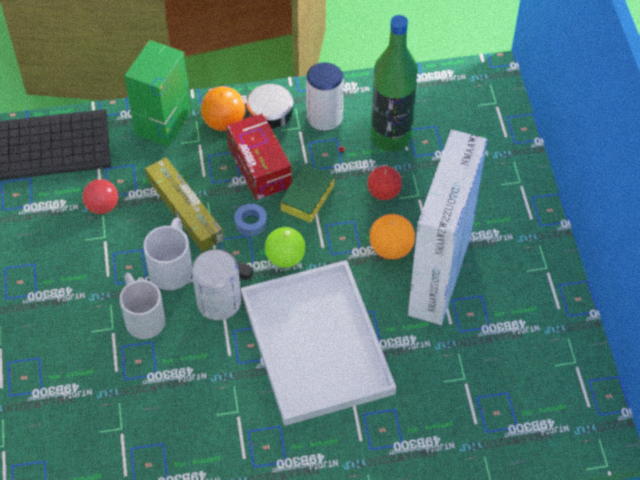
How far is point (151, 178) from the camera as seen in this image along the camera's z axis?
2350mm

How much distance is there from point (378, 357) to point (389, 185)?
0.323 metres

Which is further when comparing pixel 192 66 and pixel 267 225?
pixel 192 66

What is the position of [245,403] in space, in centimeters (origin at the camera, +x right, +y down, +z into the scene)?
(-12.0, 26.3, 213.2)

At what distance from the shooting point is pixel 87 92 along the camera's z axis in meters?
3.450

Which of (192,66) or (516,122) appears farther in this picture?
(192,66)

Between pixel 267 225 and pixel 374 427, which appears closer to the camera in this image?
pixel 374 427

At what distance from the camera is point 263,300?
7.336 ft

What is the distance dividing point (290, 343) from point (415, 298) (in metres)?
0.219

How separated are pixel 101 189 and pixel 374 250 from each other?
0.483m

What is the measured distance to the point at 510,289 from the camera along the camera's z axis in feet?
7.388

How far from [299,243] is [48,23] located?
1.300 m

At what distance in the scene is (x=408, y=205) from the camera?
234.9cm

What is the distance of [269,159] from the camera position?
2323mm

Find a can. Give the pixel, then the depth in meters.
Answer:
(271,104), 2.433 meters

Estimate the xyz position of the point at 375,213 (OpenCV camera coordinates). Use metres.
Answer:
(0.098, -0.047, 2.340)

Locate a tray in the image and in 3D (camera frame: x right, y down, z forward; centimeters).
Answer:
(317,342), at (-0.4, 16.9, 219.1)

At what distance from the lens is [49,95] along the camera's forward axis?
347.6cm

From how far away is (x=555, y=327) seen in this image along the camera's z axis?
2.210m
